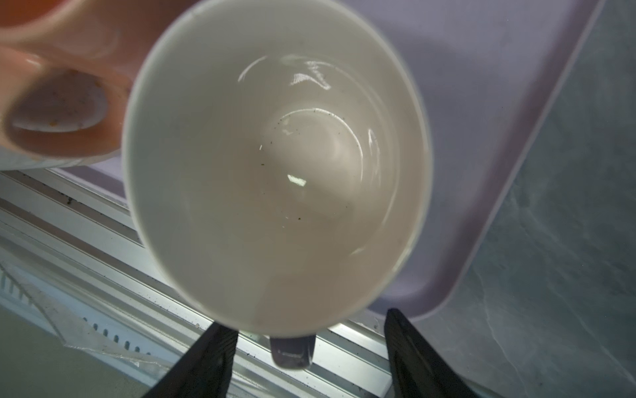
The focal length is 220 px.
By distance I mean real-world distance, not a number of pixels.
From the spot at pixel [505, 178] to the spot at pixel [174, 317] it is 24.8 cm.
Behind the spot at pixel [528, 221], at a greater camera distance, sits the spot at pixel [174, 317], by 4.9 cm.
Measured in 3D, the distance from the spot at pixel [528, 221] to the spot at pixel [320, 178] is 12.7 cm.
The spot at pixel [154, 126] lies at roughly 7.0 cm from the camera.
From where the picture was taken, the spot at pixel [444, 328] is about 14.9 cm away.
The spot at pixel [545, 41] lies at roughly 11.7 cm from the camera.
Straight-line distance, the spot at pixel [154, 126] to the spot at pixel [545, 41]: 18.7 cm.
